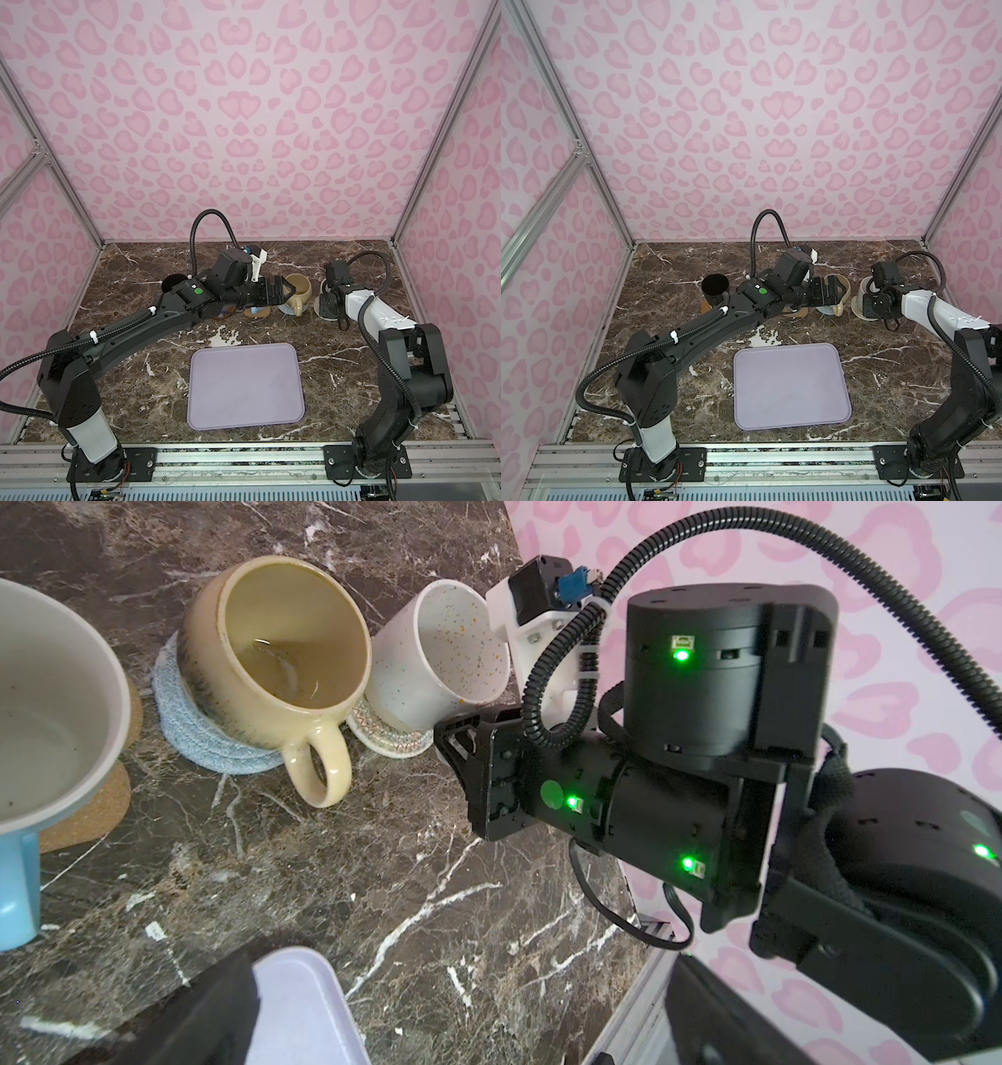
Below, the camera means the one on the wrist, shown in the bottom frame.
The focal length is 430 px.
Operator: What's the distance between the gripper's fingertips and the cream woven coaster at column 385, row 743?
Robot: From the fingertips, the distance to the cream woven coaster at column 385, row 743 comes to 28 centimetres.
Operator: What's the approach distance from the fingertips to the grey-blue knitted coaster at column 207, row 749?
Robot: Only counting the approach direction, the grey-blue knitted coaster at column 207, row 749 is forward of the fingertip plane by 18 centimetres.
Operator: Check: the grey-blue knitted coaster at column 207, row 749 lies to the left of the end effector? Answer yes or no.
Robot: Yes.
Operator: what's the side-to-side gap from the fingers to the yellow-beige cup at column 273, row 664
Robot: Taken left-right from the claw, the yellow-beige cup at column 273, row 664 is located 13 centimetres left.
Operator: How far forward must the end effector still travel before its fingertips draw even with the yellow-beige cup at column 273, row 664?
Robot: Depth-wise, along the approach, the yellow-beige cup at column 273, row 664 lies in front of the fingers by 24 centimetres.
